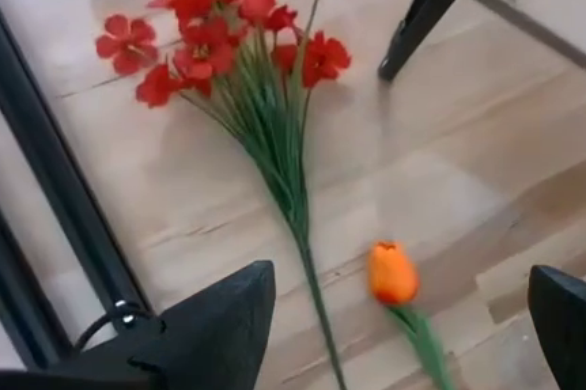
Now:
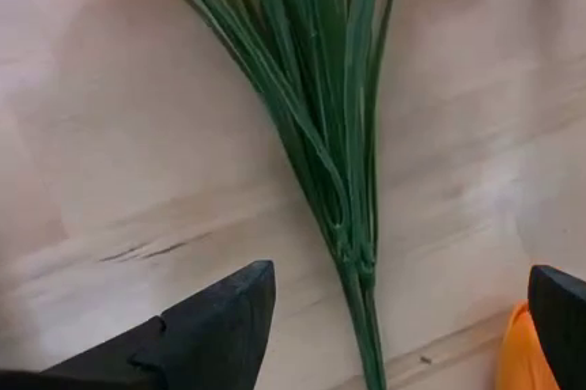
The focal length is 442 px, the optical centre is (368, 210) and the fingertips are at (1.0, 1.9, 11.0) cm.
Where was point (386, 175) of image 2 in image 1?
[312, 187]
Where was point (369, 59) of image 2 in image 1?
[298, 135]
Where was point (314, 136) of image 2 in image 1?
[277, 173]
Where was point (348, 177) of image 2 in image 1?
[293, 190]
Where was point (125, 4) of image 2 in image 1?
[186, 121]
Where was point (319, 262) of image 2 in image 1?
[283, 229]
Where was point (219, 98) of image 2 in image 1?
[232, 159]
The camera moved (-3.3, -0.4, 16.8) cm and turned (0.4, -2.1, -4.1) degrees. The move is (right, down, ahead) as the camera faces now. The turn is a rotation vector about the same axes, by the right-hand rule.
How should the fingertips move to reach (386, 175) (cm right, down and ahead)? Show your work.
In image 1: (312, 187)
Lens distortion: small
Without the rotation = (312, 187) rotated by (-0.4, 2.1, 4.1) degrees = (330, 187)
Disparity in x = 330 - 386 = -56 px
Pixels from centre = 330 - 368 = -38 px
Depth = (focal length * move right - pixels from centre * move ahead) / disparity = (442 * (-3.3) - (-38) * 16.8) / (-56) = (-1458.6 - (-638.4)) / (-56) = -820.2 / (-56) = 14.6 cm
Right of the camera = (x - centre x) * depth / focal length = (386 - 368) * 14.6 / 442 = 0.6 cm
Down from the camera = (y - centre y) * depth / focal length = (175 - 210) * 14.6 / 442 = -1.2 cm
From the fingertips = (right, down, depth) - fingertips = (0.6, -1.2, 14.6) - (1.0, 1.9, 11.0) = (-0.4, -3.1, 3.6) cm
Would the fingertips close on that exact spot? no
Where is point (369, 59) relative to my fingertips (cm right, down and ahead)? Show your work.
In image 1: (298, 135)
Lens distortion: small
Without the rotation = (298, 135) rotated by (-0.4, 2.1, 4.1) degrees = (320, 134)
Disparity in y = 134 - 59 = 75 px
Pixels from centre = 134 - 210 = -76 px
Depth = (focal length * move down - pixels from centre * move ahead) / disparity = (442 * (-0.4) - (-76) * 16.8) / 75 = (-176.8 - (-1276.8)) / 75 = 1100 / 75 = 14.7 cm
Right of the camera = (x - centre x) * depth / focal length = (369 - 368) * 14.7 / 442 = 0.0 cm
Down from the camera = (y - centre y) * depth / focal length = (59 - 210) * 14.7 / 442 = -5.0 cm
From the fingertips = (right, down, depth) - fingertips = (0.0, -5.0, 14.7) - (1.0, 1.9, 11.0) = (-1.0, -6.9, 3.7) cm
Would the fingertips close on that exact spot? no
